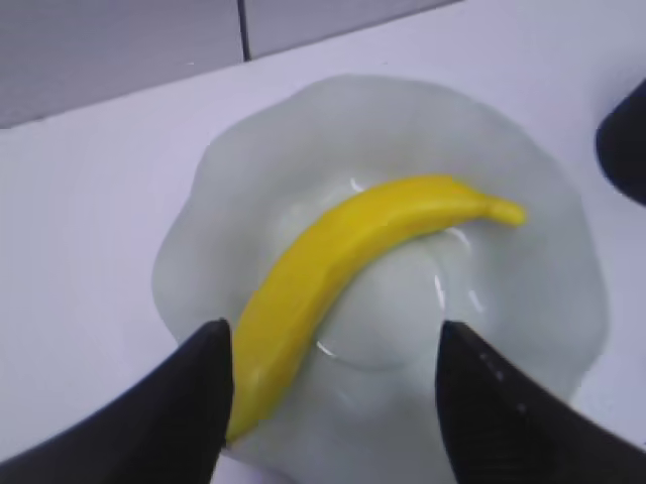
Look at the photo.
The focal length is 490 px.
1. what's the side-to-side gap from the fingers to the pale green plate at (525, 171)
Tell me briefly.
4.1 in right or so.
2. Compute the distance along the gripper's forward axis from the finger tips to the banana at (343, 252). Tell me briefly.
About 4.9 in.
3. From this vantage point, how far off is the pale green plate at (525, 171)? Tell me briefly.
Approximately 10.5 in.
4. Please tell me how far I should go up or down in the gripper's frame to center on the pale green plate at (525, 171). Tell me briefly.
Estimate: 0.1 in up.
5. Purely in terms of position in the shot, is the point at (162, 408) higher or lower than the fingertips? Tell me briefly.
In the shot, the point at (162, 408) appears lower than the fingertips.
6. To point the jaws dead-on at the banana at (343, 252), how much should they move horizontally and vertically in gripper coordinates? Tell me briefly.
The gripper should go 0.3 in right and 1.2 in down.
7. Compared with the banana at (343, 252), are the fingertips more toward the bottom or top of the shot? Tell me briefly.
The fingertips are closer to the bottom edge than the banana at (343, 252).
